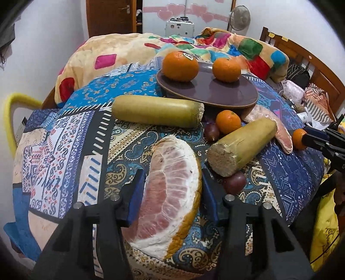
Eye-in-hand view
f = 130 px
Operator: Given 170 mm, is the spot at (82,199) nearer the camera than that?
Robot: yes
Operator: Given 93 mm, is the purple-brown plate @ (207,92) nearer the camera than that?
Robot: no
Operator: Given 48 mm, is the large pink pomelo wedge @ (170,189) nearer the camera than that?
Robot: no
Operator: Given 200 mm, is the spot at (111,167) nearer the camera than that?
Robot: yes
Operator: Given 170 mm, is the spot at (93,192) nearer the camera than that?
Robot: yes
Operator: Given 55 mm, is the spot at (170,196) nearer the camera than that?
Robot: no
